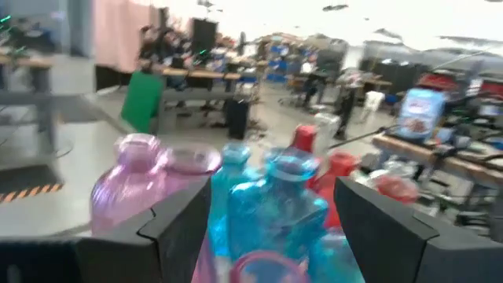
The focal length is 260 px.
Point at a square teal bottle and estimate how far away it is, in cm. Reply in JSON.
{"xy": [277, 213], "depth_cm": 19.3}
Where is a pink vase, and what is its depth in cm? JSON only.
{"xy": [192, 159], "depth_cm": 13.7}
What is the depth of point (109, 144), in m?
2.749
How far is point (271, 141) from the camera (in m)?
3.437
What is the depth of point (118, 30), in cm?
390.8
